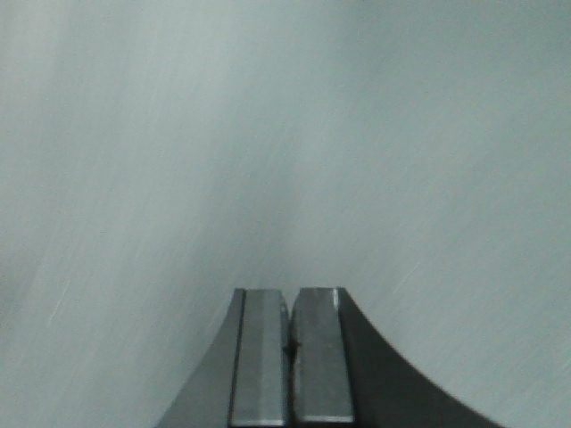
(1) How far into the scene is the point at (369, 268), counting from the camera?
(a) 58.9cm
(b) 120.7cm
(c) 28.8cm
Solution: c
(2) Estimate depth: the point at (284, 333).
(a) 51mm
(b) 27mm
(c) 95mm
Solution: c
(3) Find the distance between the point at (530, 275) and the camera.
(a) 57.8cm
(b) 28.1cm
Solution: b
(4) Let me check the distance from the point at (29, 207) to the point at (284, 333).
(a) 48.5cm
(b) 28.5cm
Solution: b
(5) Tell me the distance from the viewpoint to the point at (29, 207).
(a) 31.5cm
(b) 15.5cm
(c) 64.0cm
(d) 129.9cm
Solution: a
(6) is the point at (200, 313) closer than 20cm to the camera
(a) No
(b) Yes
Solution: a
